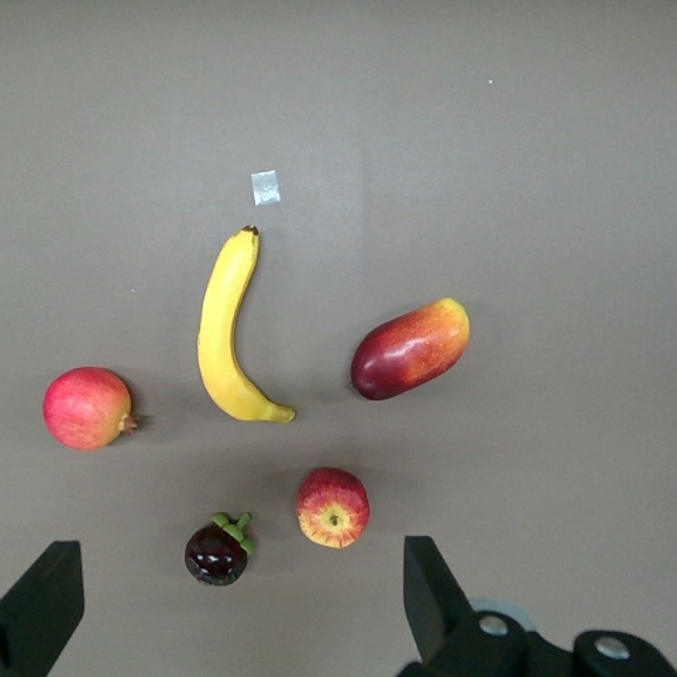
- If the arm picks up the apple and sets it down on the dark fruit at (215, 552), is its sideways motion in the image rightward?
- No.
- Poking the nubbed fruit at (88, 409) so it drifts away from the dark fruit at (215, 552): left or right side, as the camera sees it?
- Right.
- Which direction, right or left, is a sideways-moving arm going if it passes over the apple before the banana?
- Left.
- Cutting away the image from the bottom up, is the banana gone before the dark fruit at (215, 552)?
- No.
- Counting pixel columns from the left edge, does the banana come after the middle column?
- No.
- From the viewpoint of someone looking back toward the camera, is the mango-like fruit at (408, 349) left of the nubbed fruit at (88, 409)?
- Yes.
